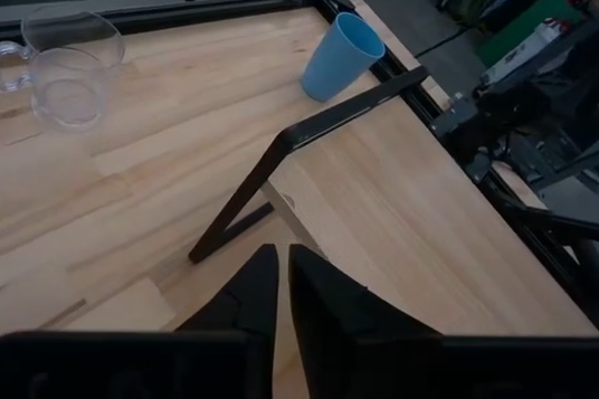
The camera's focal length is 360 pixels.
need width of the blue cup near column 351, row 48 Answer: approx. 6.5 centimetres
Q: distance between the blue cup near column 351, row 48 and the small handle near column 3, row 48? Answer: approx. 36.6 centimetres
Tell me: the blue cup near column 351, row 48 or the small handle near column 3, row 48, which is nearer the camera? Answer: the small handle
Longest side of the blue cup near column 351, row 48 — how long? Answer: approx. 12.0 centimetres
